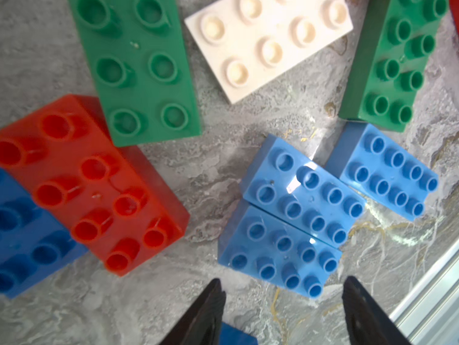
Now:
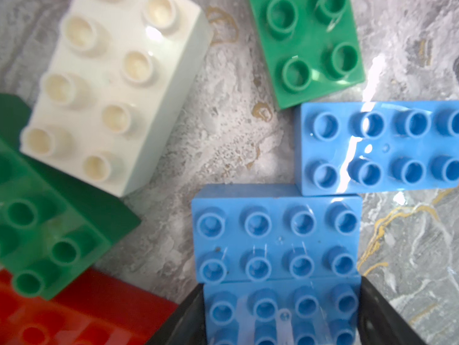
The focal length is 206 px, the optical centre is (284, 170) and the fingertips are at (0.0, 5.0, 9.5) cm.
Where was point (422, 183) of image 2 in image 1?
[401, 209]
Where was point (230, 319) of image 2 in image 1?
[259, 239]
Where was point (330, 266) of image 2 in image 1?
[331, 234]
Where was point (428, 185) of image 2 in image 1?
[401, 212]
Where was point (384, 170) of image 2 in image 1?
[389, 189]
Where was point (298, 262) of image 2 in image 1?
[315, 220]
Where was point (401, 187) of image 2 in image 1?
[389, 205]
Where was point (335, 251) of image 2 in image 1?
[336, 226]
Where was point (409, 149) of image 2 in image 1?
[402, 185]
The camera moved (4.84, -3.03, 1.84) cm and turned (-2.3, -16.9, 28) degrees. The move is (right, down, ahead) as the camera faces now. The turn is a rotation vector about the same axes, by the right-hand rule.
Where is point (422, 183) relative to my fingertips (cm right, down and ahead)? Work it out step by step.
In image 1: (401, 209)
Lens distortion: small
Corrected for the turn = (401, 209) rotated by (2.3, 16.9, -28) degrees = (503, 118)
Disparity in x = 503 - 422 = 81 px
Pixels from centre = 503 - 284 = 219 px
Depth = (focal length * move right - pixels from centre * move ahead) / disparity = (206 * 4.84 - 219 * 1.84) / 81 = (997.04 - 402.96) / 81 = 594.08 / 81 = 7.3 cm
Right of the camera = (x - centre x) * depth / focal length = (422 - 284) * 7.3 / 206 = 4.9 cm
Down from the camera = (y - centre y) * depth / focal length = (183 - 170) * 7.3 / 206 = 0.5 cm
From the fingertips = (right, down, depth) - fingertips = (4.9, 0.5, 7.3) - (0.0, 5.0, 9.5) = (4.9, -4.5, -2.2) cm
If I closed now, would that point be between the fingertips? no
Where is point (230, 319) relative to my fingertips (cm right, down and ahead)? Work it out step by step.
In image 1: (259, 239)
Lens distortion: small
Corrected for the turn = (259, 239) rotated by (2.3, 16.9, -28) degrees = (352, 221)
Disparity in x = 352 - 230 = 122 px
Pixels from centre = 352 - 284 = 68 px
Depth = (focal length * move right - pixels from centre * move ahead) / disparity = (206 * 4.84 - 68 * 1.84) / 122 = (997.04 - 125.12) / 122 = 871.92 / 122 = 7.1 cm
Right of the camera: about -1.9 cm
Down from the camera: about 4.9 cm
From the fingertips = (right, down, depth) - fingertips = (-1.9, 4.9, 7.1) - (0.0, 5.0, 9.5) = (-1.9, -0.1, -2.4) cm
If I closed now, would that point be between the fingertips? maybe
